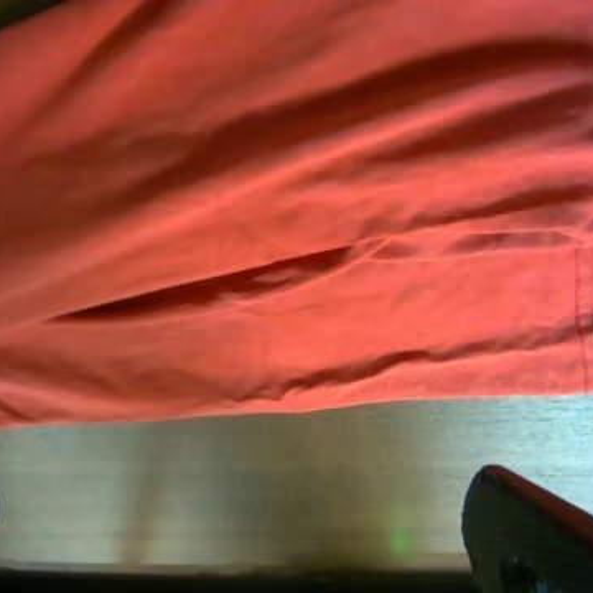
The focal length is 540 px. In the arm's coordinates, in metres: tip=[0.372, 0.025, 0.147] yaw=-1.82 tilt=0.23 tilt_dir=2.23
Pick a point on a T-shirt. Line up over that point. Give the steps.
T-shirt: at (216, 206)
Spot straight below the gripper: (280, 177)
Error right in the picture ~ -0.026 m
Error up in the picture ~ -0.013 m
Picture right, in the arm's axes = (cos(yaw), sin(yaw)) = (cos(-1.82), sin(-1.82)) = (-0.247, -0.969)
Picture up, in the arm's axes = (-sin(yaw), cos(yaw)) = (0.969, -0.247)
Move = error right * picture right + error up * picture up = -0.026 * (-0.247, -0.969) + (-0.013) * (0.969, -0.247) = (-0.006, 0.028) m
Goal = tip + move = (0.372, 0.025) + (-0.006, 0.028) = (0.366, 0.053) m
Length of the move = sqrt((-0.006)**2 + 0.028**2) = 0.029 m
Lined up to begin with (within 0.02 m)? 0.029 >= 0.02, so no
